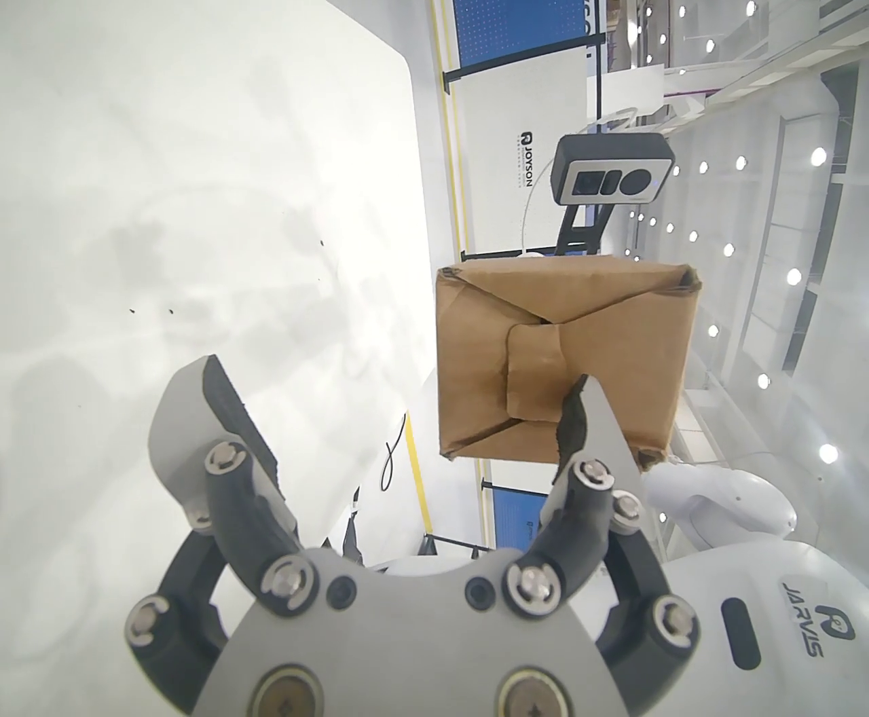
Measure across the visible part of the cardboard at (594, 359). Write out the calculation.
Actual size: about 8.7 cm
Endpoints: (438, 352), (684, 364)
Size in pixels = sqrt((684 - 438)^2 + (364 - 352)^2) = 246 px
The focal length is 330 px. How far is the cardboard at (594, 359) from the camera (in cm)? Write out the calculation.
Distance = focal length * actual size / size in pixels = 330 * 8.7 / 246 = 11.7 cm
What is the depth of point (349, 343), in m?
0.437
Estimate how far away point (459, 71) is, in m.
2.404
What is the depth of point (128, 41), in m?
0.176
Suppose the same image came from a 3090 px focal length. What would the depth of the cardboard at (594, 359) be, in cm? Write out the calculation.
Distance = focal length * actual size / size in pixels = 3090 * 8.7 / 246 = 109.3 cm
